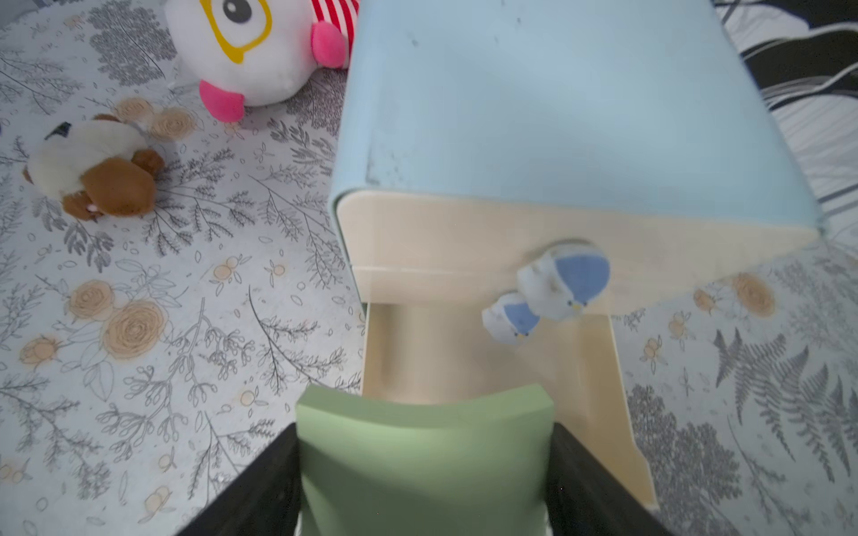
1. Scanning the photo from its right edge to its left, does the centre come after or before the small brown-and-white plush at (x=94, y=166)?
before
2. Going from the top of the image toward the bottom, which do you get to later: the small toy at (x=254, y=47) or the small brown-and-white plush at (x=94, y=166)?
the small brown-and-white plush
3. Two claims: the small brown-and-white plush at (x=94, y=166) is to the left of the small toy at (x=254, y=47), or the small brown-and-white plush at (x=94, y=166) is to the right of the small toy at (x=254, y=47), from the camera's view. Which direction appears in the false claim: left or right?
right
